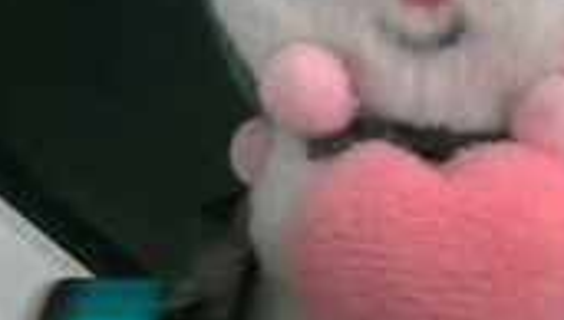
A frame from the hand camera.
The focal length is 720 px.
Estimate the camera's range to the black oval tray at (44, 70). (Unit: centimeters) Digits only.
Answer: 25.7
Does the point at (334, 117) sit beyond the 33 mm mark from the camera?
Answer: yes
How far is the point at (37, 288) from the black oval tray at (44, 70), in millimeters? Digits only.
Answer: 79
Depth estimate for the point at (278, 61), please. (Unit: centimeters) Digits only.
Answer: 8.0
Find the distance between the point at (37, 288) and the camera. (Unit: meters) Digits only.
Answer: 0.220
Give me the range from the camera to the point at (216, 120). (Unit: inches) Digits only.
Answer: 9.3
